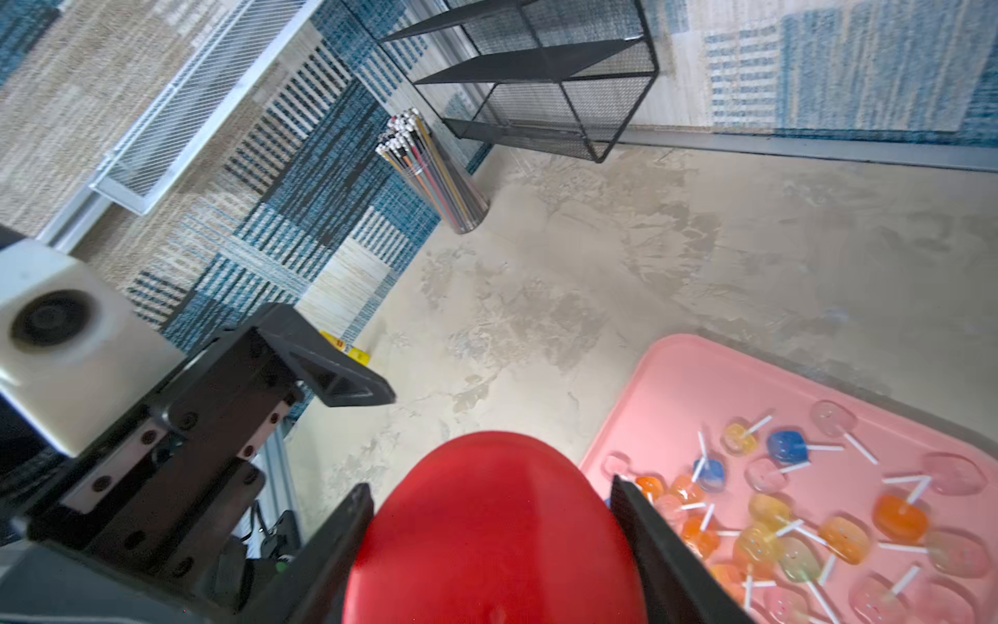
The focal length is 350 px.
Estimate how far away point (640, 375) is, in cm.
34.3
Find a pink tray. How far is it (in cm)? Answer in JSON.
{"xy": [698, 384], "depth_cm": 31.2}
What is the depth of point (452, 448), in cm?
8.9
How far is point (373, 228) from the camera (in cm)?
70.4
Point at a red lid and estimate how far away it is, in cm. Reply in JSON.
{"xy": [494, 540], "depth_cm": 7.4}
